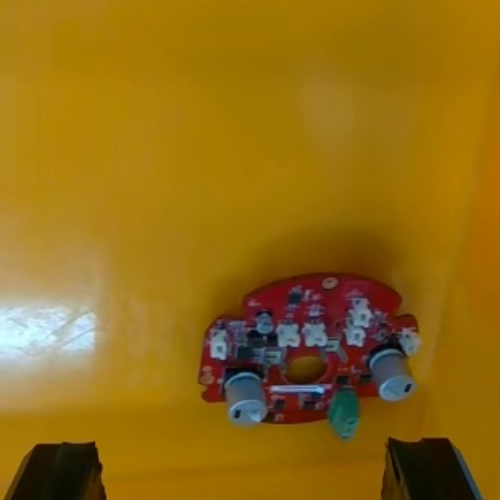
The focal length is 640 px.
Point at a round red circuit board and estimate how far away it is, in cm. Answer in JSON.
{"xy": [308, 358], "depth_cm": 27.1}
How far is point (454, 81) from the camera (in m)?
0.239
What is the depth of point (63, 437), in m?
0.276
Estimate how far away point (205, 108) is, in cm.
22.8
